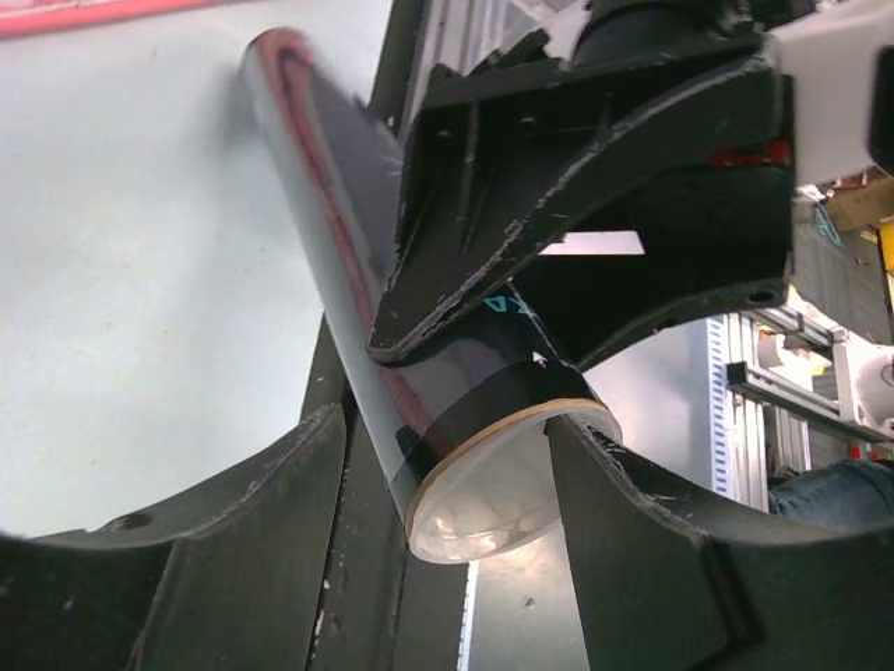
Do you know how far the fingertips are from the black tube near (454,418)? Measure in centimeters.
1.3 centimeters.
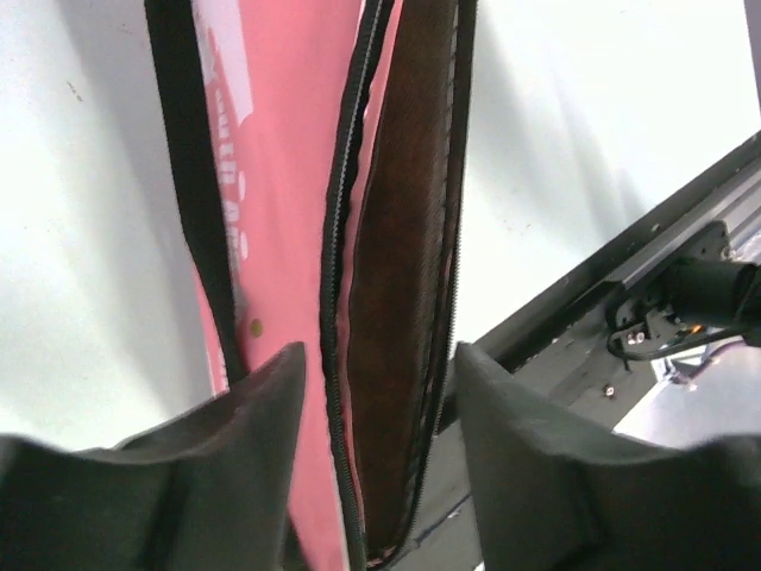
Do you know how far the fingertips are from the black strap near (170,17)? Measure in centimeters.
20.0 centimeters.
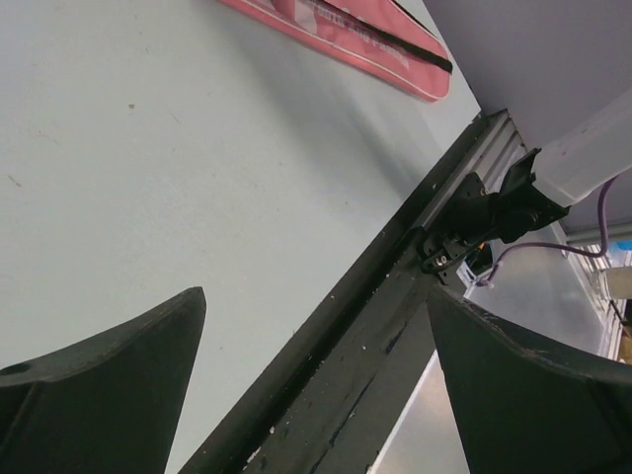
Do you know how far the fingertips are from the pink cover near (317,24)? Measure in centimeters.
40.7 centimeters.
